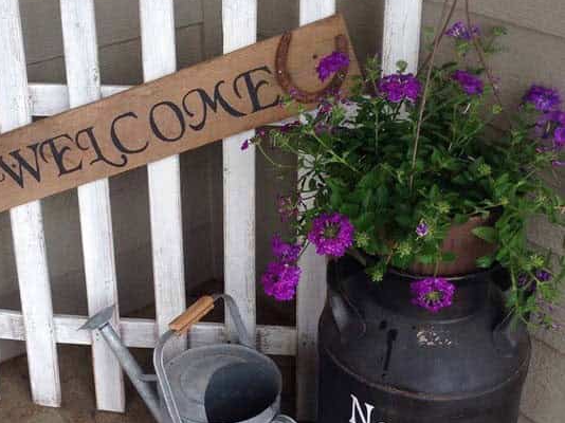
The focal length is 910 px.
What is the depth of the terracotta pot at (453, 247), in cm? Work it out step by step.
Opposite edges: (489, 218), (432, 275)
Actual size: about 14.6 cm
Size in pixels = sqrt((489 - 432)^2 + (275 - 218)^2) = 81 px
Distance = focal length * actual size / size in pixels = 910 * 14.6 / 81 = 164.0 cm
